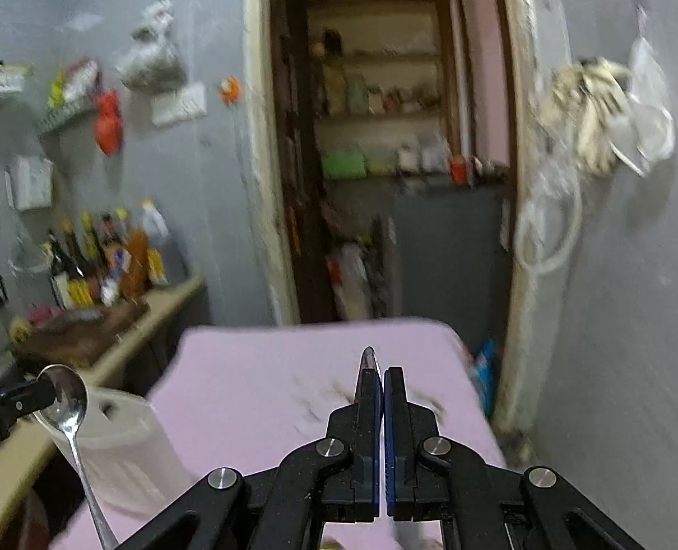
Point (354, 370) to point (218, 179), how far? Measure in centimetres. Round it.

64 centimetres

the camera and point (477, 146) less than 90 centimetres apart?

no

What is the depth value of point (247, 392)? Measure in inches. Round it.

19 inches

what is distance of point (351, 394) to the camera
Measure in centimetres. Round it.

45 centimetres

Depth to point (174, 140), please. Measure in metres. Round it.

0.83 metres

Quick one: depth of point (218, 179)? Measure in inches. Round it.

34 inches

